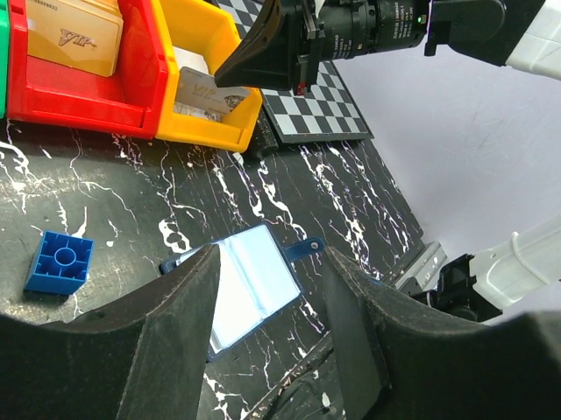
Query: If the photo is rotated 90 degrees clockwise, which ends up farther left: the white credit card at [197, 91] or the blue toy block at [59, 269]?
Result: the blue toy block
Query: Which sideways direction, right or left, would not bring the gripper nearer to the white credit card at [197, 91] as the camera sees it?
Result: right
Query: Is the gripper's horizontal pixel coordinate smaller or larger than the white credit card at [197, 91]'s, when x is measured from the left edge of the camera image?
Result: larger
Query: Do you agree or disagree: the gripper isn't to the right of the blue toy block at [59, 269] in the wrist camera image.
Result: disagree
